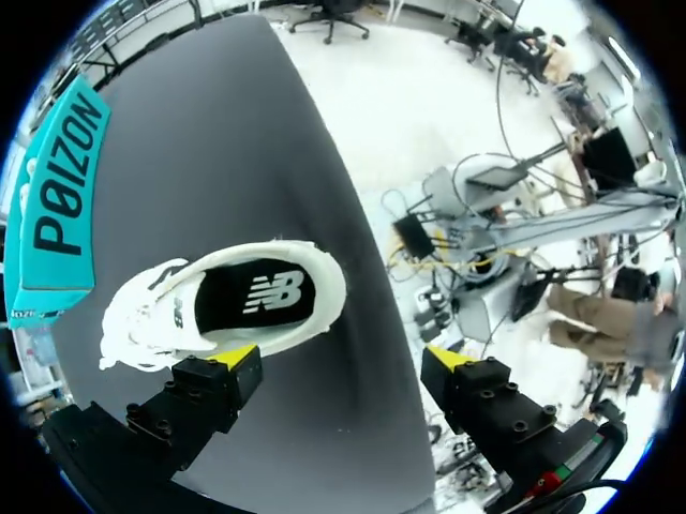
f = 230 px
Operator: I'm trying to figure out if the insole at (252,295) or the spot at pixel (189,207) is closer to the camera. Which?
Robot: The closer one is the insole at (252,295).
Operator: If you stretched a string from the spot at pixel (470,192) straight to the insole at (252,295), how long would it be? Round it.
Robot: I get 35 in.
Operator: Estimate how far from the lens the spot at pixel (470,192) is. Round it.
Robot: 30 in from the camera.
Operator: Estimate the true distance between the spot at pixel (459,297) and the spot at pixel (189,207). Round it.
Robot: It comes to 40 in.
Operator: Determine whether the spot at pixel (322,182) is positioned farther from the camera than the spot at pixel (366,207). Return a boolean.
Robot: False
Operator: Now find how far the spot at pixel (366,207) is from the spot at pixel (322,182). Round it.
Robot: I get 29 in.
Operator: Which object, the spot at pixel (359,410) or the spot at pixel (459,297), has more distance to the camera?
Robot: The spot at pixel (459,297), it's more distant.
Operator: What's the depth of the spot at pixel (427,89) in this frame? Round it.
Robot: The camera is 49 in from the spot at pixel (427,89).
